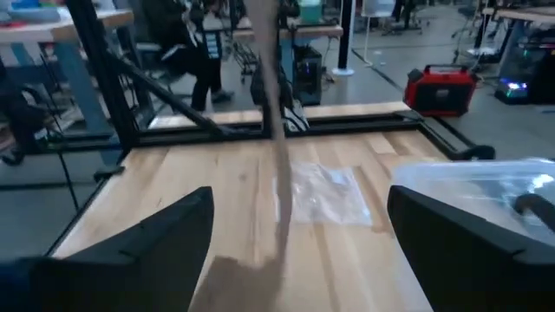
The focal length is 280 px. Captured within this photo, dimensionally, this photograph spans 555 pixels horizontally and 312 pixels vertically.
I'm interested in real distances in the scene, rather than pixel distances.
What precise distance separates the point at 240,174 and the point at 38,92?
193.2 cm

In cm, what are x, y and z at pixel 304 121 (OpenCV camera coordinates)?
(7.2, -8.3, 71.9)

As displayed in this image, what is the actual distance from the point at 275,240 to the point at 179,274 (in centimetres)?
36.6

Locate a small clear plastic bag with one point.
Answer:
[329, 195]

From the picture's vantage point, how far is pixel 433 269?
8.1 cm

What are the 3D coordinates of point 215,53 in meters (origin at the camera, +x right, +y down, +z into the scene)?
(-0.457, -0.754, 2.089)

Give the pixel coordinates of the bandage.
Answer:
[277, 130]

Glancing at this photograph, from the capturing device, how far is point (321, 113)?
0.80 metres

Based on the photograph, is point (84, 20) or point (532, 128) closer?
point (84, 20)

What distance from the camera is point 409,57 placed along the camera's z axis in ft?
12.52

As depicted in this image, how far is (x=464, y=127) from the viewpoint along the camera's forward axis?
2.26 meters

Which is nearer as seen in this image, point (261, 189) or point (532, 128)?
point (261, 189)

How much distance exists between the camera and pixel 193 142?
27.32 inches

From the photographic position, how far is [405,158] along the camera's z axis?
59.8 centimetres

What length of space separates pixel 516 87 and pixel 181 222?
11.359 feet

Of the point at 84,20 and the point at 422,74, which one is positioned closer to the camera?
the point at 84,20

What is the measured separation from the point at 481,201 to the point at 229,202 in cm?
37.2

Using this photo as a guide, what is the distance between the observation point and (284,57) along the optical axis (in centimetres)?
211.5

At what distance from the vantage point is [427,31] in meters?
5.07
